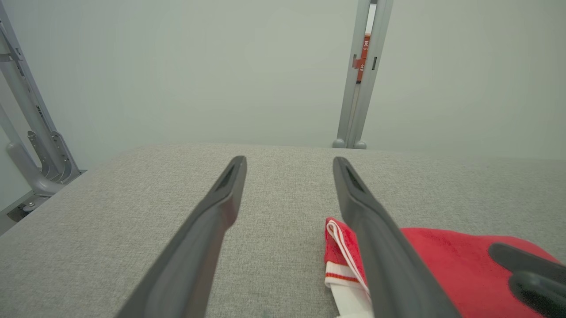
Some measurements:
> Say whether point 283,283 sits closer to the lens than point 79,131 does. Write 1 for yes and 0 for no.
1
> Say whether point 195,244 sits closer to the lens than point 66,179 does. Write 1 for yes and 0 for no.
1
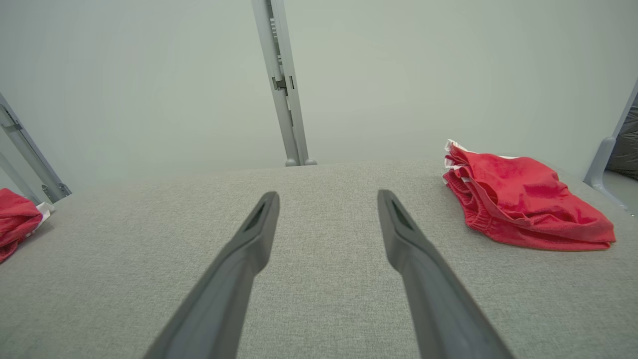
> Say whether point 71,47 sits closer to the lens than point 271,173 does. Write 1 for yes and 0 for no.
0
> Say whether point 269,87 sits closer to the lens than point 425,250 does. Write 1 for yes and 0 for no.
0
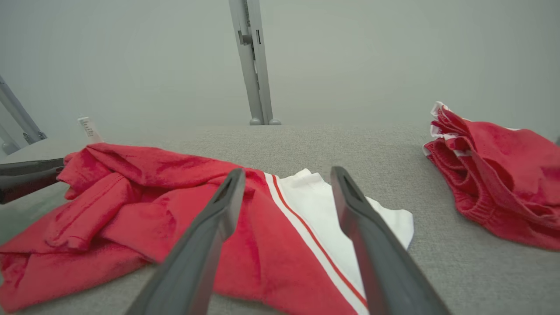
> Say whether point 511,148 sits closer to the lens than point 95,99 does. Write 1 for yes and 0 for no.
1
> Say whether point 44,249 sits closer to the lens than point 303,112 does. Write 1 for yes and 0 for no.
1
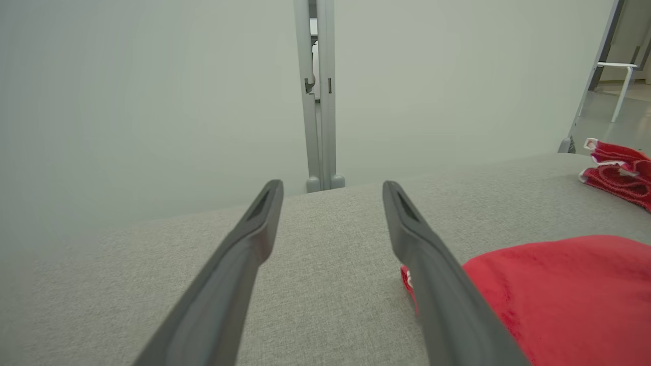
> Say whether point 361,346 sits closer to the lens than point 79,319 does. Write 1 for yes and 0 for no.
1
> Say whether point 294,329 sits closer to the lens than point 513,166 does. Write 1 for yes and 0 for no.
1
